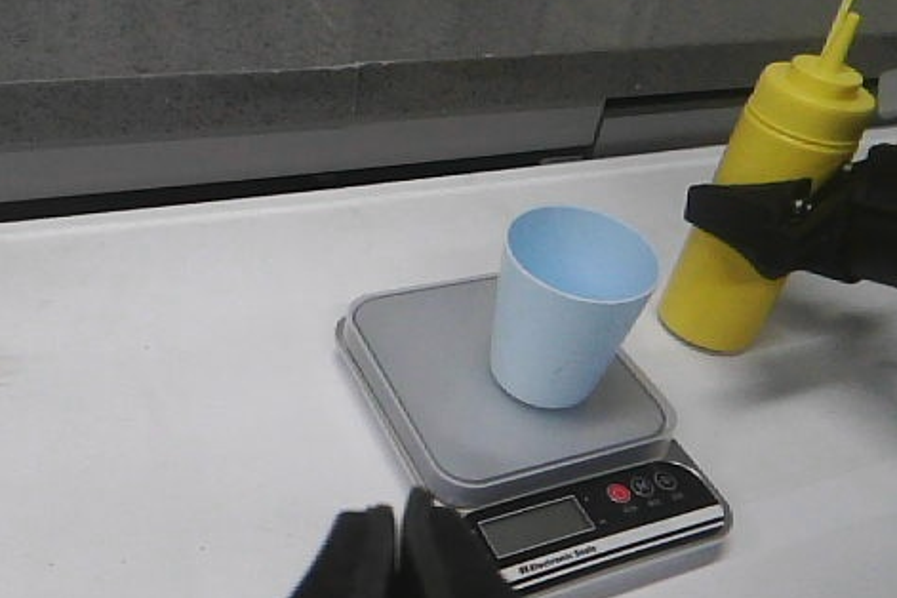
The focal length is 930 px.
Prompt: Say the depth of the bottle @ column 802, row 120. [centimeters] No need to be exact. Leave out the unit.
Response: 48

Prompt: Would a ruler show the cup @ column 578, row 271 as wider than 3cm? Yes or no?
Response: Yes

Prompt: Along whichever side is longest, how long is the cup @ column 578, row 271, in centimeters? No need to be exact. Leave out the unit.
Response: 10

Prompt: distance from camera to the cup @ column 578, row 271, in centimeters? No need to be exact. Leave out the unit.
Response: 48

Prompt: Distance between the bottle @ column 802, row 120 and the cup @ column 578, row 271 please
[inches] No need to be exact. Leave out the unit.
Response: 5

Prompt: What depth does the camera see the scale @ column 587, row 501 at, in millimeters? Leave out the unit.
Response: 458

